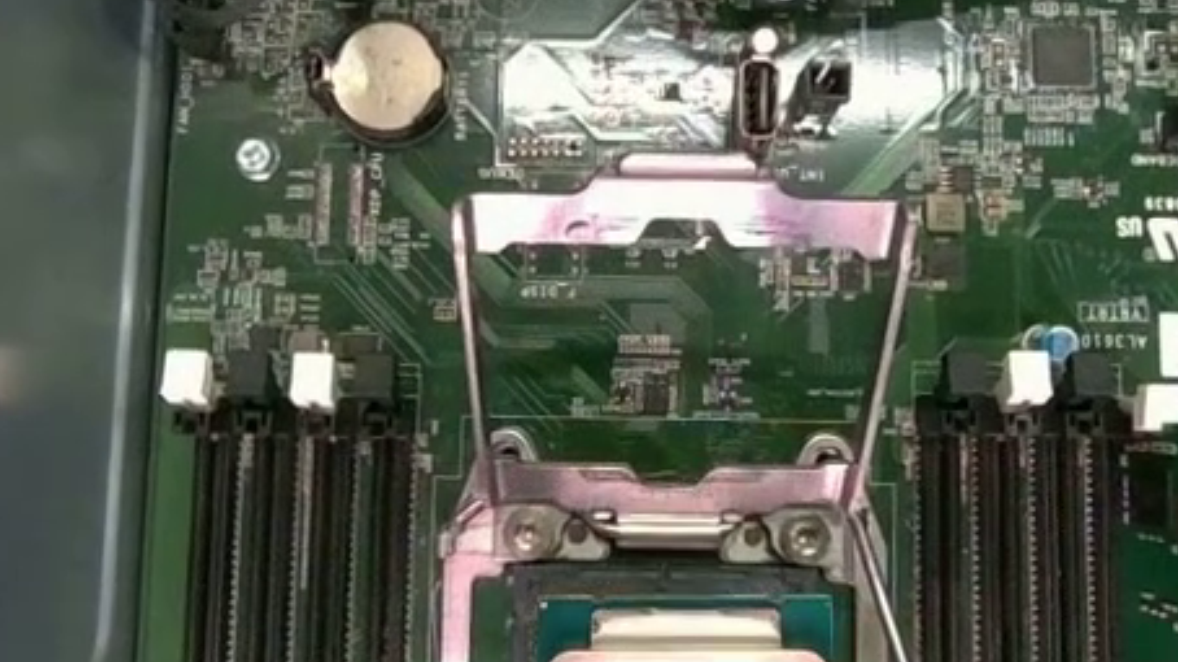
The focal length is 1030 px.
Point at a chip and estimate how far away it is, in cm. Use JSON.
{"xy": [1059, 45], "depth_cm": 18.9}
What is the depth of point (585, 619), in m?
0.154
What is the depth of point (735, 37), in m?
0.189
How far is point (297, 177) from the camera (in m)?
0.185
